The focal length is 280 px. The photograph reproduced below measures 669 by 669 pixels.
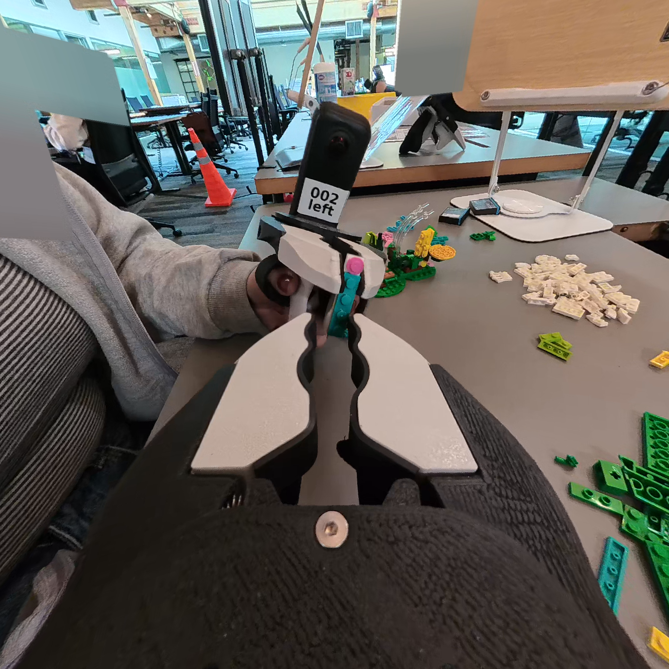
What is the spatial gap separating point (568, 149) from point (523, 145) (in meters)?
0.110

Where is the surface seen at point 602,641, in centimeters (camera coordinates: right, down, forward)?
(3.9, 4.5, 4.1)

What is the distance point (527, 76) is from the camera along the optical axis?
0.405 meters

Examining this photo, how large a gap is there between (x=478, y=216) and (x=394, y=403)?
0.531 m

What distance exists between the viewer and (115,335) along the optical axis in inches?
10.70

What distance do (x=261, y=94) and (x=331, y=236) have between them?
1339mm

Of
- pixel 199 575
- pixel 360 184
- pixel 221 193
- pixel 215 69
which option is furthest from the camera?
pixel 221 193

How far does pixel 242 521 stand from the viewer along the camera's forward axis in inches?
2.00

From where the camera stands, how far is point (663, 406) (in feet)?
0.681

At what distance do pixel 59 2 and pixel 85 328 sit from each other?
7.939 meters

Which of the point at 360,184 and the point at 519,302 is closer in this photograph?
the point at 519,302

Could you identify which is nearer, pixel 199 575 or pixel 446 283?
pixel 199 575

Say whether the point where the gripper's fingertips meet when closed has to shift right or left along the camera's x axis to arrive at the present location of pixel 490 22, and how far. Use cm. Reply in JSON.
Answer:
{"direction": "right", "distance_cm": 23.2}

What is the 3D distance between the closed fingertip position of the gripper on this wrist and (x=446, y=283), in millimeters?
254

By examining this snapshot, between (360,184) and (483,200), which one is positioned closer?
(483,200)

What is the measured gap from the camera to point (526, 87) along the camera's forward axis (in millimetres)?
409

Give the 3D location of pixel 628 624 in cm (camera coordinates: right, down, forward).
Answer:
(13.4, 13.3, 12.8)

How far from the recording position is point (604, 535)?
153 mm

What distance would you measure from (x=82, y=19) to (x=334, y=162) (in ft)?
26.016

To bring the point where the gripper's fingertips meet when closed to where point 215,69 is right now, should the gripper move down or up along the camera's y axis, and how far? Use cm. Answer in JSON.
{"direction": "up", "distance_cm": 75.8}

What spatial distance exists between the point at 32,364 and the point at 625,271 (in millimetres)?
594

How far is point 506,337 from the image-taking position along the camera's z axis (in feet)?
0.892

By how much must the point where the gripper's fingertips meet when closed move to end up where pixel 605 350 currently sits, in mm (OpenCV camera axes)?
(243, 22, 106)

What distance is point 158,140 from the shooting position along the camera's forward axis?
15.677ft

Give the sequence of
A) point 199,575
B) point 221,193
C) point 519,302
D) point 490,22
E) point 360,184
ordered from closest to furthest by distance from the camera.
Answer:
point 199,575 → point 519,302 → point 490,22 → point 360,184 → point 221,193

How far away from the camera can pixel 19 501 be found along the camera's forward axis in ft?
0.644

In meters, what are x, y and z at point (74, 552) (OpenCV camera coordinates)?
(-0.204, 0.171, 0.220)
